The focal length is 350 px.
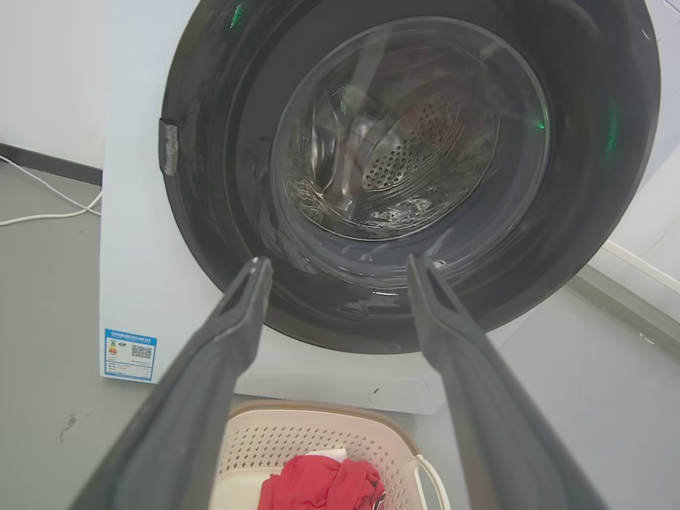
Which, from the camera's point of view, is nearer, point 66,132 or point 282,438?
point 282,438

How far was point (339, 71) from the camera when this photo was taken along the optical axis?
332 millimetres

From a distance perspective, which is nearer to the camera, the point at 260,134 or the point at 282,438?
the point at 260,134

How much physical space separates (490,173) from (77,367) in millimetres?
716

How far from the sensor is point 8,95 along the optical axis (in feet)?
2.72

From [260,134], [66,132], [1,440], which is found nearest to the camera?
[260,134]

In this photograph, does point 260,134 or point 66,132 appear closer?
point 260,134

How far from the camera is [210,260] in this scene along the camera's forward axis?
39.2cm

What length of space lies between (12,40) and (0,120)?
223mm

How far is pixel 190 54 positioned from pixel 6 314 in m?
0.64

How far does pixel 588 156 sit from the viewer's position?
354 mm

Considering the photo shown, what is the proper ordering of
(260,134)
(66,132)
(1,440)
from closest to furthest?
1. (260,134)
2. (1,440)
3. (66,132)

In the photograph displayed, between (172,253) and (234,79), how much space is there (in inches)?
8.80

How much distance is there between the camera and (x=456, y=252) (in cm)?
46.6

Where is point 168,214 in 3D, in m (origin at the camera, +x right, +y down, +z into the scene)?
(-0.190, -0.045, 0.384)

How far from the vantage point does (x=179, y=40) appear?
281 mm

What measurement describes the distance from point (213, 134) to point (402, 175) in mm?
233

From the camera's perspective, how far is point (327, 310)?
18.29 inches

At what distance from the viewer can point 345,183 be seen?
0.43 m

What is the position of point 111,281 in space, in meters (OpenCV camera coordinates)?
(-0.290, 0.034, 0.439)

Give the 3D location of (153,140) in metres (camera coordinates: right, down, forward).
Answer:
(-0.182, -0.111, 0.332)

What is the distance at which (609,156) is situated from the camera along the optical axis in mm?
348

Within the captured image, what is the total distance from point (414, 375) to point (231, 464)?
0.33 metres
